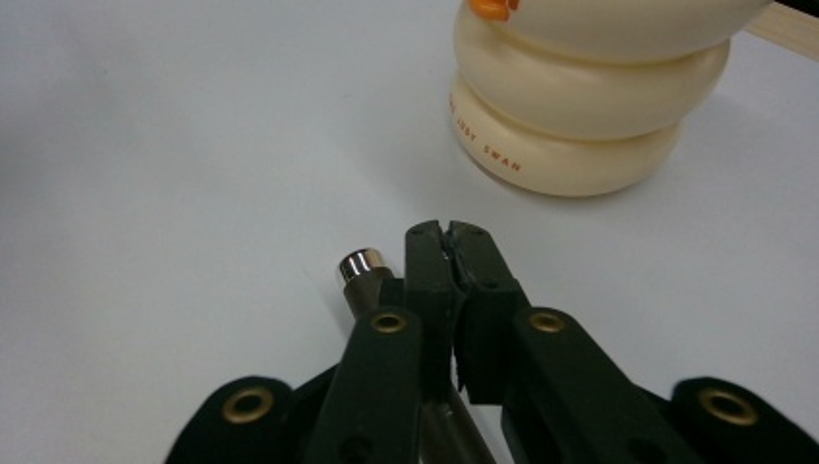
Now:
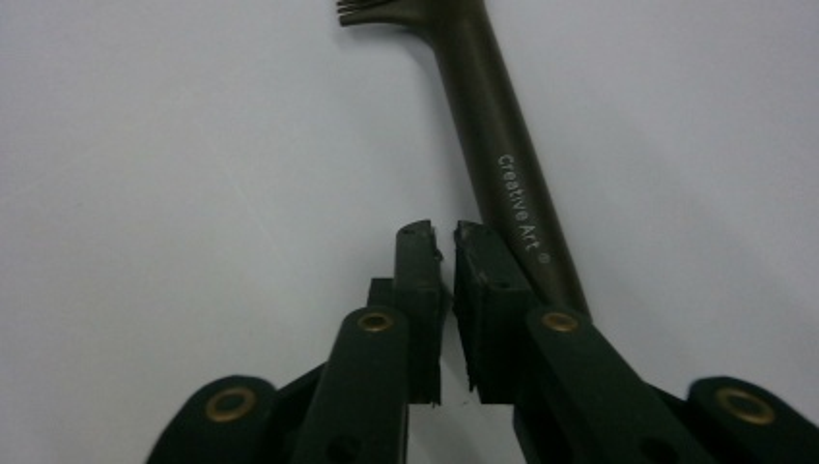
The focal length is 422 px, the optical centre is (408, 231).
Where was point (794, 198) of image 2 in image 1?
out of view
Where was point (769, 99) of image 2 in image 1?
out of view
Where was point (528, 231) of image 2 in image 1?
moved
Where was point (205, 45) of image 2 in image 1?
out of view
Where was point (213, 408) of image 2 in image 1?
on the gripper
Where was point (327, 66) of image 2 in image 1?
out of view
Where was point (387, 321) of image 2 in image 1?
on the gripper
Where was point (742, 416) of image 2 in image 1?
on the gripper
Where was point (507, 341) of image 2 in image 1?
on the gripper
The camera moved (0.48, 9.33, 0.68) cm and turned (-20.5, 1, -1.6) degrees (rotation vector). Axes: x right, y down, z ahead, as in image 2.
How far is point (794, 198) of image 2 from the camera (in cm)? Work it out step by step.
Same point in image 1: out of view, so can't triangulate
Depth by eye ≈ 12.2 cm
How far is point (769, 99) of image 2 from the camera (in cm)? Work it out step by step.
Same point in image 1: out of view, so can't triangulate
Depth by eye ≈ 13.0 cm
